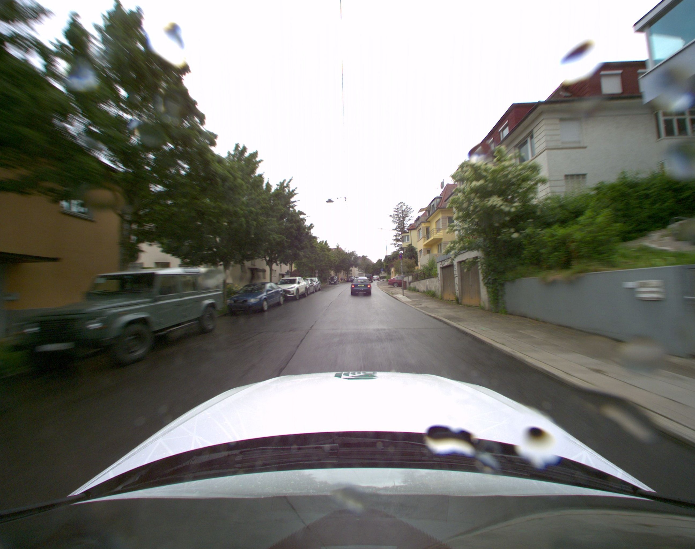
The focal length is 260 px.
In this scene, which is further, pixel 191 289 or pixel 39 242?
pixel 39 242

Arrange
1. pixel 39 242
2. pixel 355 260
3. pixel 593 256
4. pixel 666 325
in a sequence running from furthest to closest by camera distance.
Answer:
pixel 355 260
pixel 39 242
pixel 593 256
pixel 666 325

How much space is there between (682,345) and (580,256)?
3127 mm

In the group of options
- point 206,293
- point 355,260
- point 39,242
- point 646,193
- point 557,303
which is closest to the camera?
point 557,303

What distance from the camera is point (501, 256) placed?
378 inches

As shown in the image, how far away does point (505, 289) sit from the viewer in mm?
9212

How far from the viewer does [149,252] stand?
73.2 feet

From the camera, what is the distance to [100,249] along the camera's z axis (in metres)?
11.2

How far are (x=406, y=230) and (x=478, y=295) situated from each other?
70.6 meters

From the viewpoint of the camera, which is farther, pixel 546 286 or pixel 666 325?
pixel 546 286

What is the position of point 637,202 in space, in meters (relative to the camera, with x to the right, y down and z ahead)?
(11.26, -2.74, 10.27)

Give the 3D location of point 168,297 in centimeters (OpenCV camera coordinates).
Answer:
(-447, 60, 633)

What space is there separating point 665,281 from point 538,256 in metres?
3.90

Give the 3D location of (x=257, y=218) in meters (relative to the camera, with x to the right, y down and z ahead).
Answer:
(-5.15, -2.90, 14.07)

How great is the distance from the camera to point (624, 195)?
10.2m

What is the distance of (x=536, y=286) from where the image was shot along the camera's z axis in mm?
7677

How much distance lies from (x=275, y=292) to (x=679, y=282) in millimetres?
14175

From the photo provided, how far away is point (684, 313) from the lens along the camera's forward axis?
4332 mm

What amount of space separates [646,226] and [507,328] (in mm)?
8451

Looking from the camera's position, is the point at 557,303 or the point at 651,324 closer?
the point at 651,324

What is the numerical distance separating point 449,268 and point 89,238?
16.9 m

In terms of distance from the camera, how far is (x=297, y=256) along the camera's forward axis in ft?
89.3

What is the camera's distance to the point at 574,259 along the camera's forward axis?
22.8 ft
